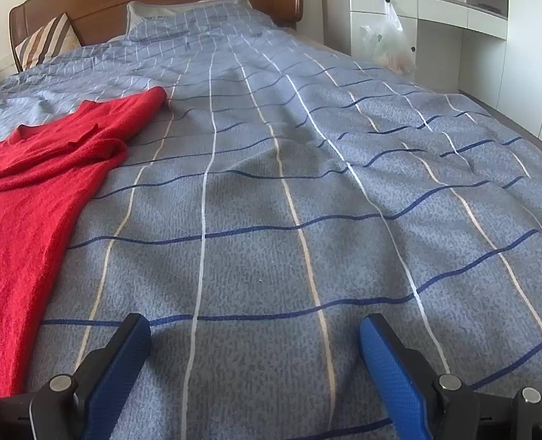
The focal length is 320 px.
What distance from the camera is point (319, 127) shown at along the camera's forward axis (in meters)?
0.26

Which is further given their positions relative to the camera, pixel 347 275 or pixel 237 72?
pixel 237 72

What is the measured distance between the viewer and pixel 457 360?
0.312 ft

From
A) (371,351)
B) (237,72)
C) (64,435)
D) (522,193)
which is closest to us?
(64,435)

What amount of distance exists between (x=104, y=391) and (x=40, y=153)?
26.7cm

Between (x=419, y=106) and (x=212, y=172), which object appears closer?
(x=212, y=172)

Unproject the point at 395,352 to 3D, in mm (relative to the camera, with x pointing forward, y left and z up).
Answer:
(83, -37, -39)

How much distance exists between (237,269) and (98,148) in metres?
0.17

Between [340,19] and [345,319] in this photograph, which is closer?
[345,319]

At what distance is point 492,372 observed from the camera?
86 mm

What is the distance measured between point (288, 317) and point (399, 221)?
0.09m

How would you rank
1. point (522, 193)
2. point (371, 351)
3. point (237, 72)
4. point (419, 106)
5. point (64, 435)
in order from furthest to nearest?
point (237, 72)
point (419, 106)
point (522, 193)
point (371, 351)
point (64, 435)

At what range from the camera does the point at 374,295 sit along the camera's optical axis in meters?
0.12

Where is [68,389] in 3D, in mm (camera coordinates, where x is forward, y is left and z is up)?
(58, 50, -42)

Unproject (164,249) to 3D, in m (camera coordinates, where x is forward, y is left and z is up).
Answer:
(0.152, 0.053, -0.014)

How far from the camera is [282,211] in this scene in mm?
170

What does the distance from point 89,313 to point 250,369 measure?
0.07m

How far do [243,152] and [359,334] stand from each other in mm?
163

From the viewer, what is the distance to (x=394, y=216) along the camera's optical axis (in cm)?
16.8

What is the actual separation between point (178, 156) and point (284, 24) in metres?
1.72

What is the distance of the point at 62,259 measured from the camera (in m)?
0.14

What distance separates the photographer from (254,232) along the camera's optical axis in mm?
157

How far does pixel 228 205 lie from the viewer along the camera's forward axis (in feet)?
0.56
